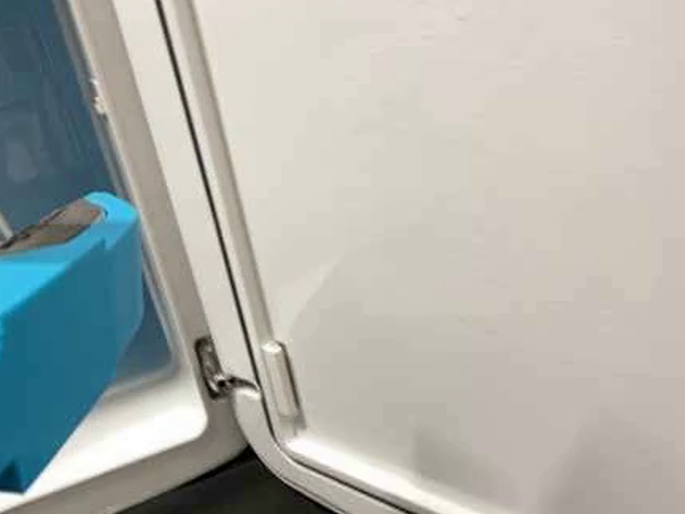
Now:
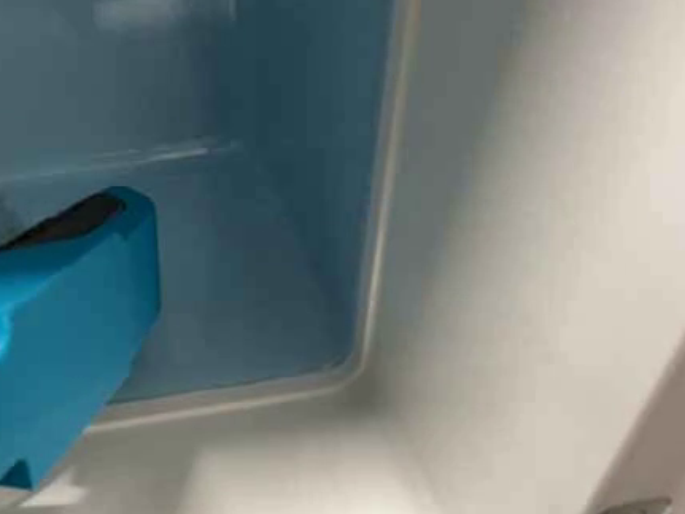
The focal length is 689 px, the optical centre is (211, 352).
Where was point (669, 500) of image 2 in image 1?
[208, 333]
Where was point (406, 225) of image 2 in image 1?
[156, 287]
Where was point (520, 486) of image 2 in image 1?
[185, 352]
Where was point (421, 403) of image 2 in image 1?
[181, 352]
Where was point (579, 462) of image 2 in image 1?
[179, 328]
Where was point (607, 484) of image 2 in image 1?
[184, 331]
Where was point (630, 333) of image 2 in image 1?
[164, 283]
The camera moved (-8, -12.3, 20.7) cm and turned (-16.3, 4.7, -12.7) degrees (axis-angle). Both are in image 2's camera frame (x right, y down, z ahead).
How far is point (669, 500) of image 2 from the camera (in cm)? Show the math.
In image 1: (208, 333)
Lens distortion: small
Without the rotation = (208, 333) rotated by (16.3, -4.7, 12.7) degrees = (177, 124)
Disparity in x = 177 - 669 = -492 px
Pixels from centre = 177 - 211 = -34 px
Depth = (focal length · move right - pixels from centre · move ahead) / disparity = (689 · (-8) - (-34) · 20.7) / (-492) = (-5512 - (-703.8)) / (-492) = -4808.2 / (-492) = 9.8 cm
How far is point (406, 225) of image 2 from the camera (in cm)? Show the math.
In image 1: (156, 287)
Lens distortion: small
Without the rotation = (156, 287) rotated by (16.3, -4.7, 12.7) degrees = (132, 59)
Disparity in x = 132 - 406 = -274 px
Pixels from centre = 132 - 211 = -79 px
Depth = (focal length · move right - pixels from centre · move ahead) / disparity = (689 · (-8) - (-79) · 20.7) / (-274) = (-5512 - (-1635.3)) / (-274) = -3876.7 / (-274) = 14.1 cm
